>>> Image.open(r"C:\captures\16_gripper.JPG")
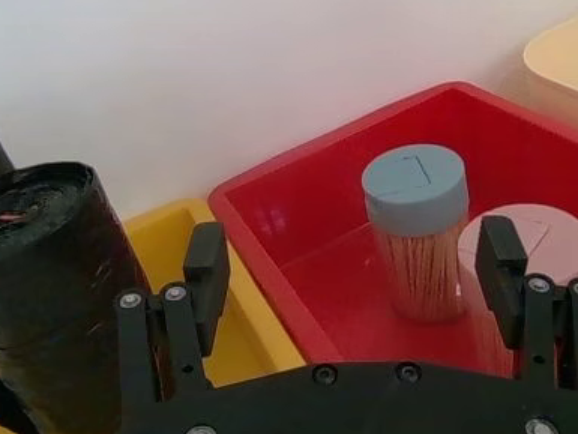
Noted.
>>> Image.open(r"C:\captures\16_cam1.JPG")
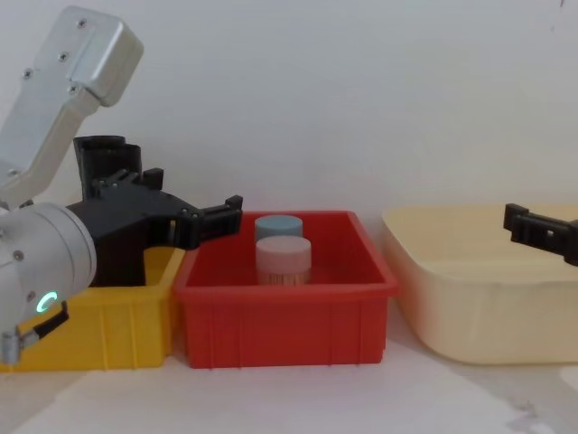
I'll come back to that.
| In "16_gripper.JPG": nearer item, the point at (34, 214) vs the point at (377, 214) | the point at (34, 214) |
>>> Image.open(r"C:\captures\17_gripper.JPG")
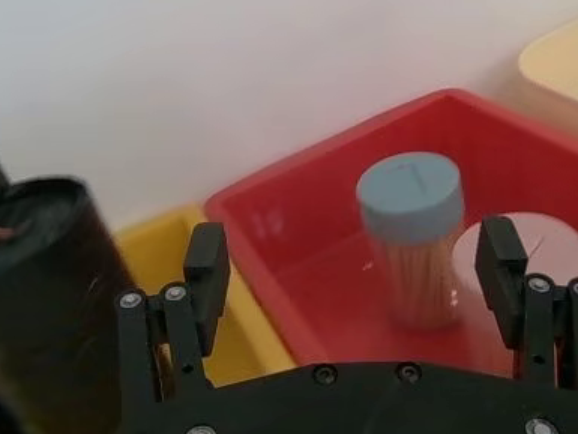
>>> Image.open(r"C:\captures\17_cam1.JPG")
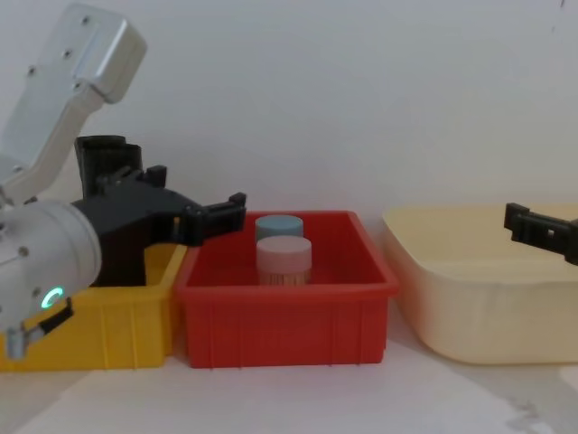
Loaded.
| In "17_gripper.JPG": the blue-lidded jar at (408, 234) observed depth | 28 centimetres |
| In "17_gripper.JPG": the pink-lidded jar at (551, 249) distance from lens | 22 centimetres |
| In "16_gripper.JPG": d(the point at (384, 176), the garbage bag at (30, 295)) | 18 centimetres |
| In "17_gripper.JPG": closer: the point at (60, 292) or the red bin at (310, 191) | the point at (60, 292) |
